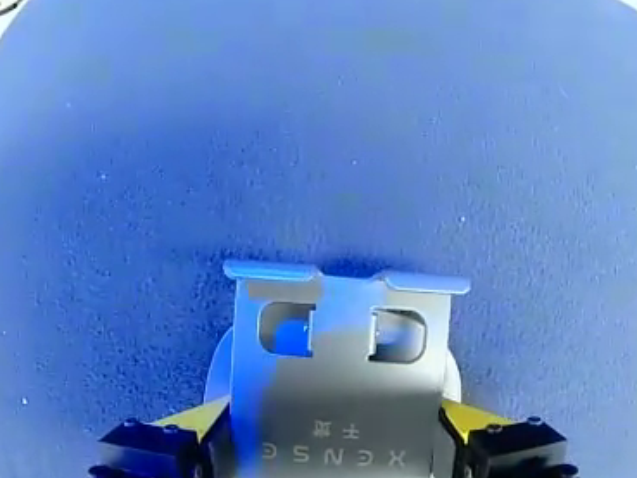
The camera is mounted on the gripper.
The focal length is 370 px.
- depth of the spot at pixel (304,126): 121 millimeters.
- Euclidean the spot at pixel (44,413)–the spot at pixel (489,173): 197 millimeters.
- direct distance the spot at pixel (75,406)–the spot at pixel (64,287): 46 millimeters.
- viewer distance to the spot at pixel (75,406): 105 millimeters.
